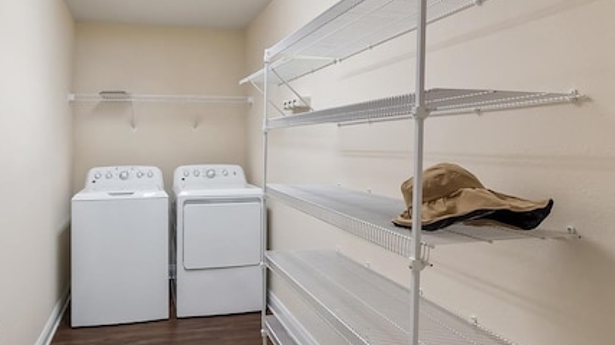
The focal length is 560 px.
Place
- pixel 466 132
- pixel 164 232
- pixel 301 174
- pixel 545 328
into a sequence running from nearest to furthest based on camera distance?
pixel 545 328, pixel 466 132, pixel 301 174, pixel 164 232

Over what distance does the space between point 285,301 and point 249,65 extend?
222 cm

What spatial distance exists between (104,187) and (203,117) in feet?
3.45

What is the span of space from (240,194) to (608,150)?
3.18 m

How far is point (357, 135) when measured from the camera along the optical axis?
95.5 inches

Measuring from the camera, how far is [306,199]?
2108 mm

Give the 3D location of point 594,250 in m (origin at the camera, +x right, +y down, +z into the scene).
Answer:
(0.61, 0.17, 1.15)

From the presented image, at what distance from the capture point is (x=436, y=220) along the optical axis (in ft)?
4.12

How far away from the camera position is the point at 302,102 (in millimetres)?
3111

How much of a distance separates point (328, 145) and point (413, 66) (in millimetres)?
947

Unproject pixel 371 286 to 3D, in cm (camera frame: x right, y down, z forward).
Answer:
(24, 43, 206)

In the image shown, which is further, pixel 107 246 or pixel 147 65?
pixel 147 65

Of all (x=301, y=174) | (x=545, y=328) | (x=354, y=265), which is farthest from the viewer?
(x=301, y=174)

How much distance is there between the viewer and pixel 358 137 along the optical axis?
2.41 metres

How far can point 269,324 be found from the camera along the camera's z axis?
9.01 ft

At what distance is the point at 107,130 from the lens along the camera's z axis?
479 cm

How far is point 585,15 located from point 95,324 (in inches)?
141

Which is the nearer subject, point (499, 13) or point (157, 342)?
point (499, 13)

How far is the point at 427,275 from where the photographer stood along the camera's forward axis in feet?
5.90

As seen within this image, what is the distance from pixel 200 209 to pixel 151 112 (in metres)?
1.31

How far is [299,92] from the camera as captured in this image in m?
3.35

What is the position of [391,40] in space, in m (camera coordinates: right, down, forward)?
(0.32, -0.49, 2.10)

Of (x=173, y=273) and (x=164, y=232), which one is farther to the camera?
(x=173, y=273)
